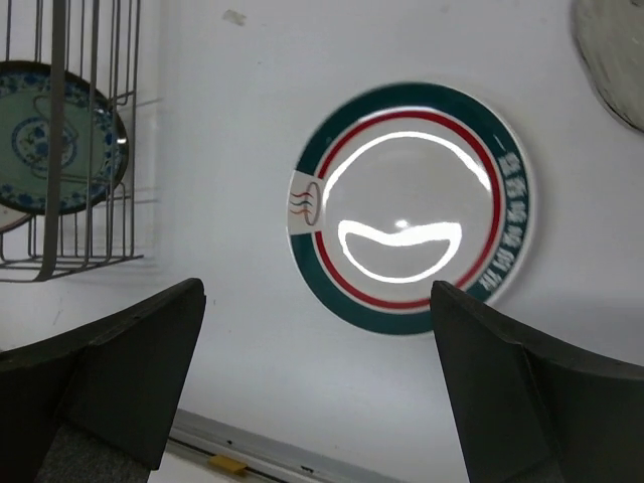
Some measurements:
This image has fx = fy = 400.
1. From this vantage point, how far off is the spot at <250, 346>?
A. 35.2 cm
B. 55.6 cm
A.
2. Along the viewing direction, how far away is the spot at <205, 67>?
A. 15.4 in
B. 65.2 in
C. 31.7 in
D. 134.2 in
A.
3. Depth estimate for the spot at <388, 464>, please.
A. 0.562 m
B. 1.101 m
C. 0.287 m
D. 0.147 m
C.
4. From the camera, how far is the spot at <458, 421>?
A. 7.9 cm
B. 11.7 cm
B.
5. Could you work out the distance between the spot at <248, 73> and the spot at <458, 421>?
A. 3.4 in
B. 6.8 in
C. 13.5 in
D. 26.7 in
C.
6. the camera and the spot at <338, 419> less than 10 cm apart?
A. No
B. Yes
A.
